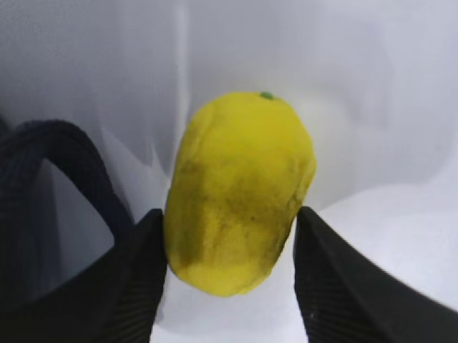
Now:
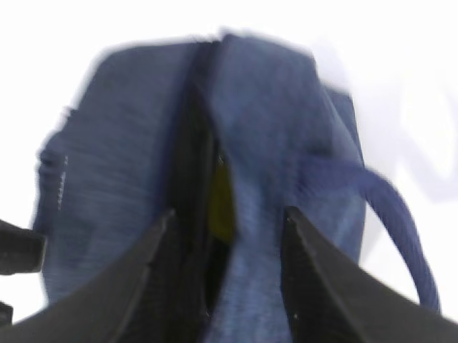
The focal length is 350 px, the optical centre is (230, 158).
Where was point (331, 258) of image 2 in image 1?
on the gripper
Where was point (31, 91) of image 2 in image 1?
out of view
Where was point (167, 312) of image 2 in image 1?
on the gripper
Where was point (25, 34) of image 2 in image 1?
out of view
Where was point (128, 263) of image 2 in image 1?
on the gripper
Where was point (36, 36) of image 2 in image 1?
out of view
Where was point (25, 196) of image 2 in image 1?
out of view
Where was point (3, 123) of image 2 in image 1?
out of view
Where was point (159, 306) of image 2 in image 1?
on the gripper
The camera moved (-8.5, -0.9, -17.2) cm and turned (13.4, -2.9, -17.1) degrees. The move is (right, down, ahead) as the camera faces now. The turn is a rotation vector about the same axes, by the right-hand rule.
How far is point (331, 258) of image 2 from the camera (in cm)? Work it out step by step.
Match in image 1: it moves with the camera, so can't triangulate
Depth ≈ 8.7 cm
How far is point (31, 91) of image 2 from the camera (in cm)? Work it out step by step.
Match in image 1: out of view, so can't triangulate
Depth ≈ 47.3 cm
